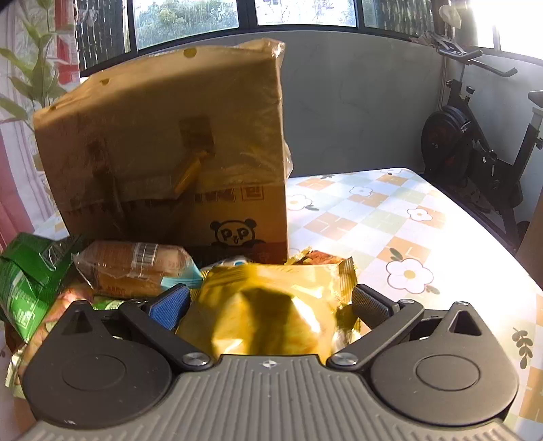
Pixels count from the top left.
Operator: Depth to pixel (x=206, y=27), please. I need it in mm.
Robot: Approx. 1165mm.
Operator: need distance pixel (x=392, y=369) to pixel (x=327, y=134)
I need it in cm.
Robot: Approx. 158.6cm.
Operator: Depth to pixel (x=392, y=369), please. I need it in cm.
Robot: Approx. 4.9cm.
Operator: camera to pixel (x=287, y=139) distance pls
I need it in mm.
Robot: Approx. 1473mm.
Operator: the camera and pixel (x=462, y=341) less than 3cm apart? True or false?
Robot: False.
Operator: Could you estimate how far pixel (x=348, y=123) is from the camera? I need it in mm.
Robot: Approx. 1451mm.
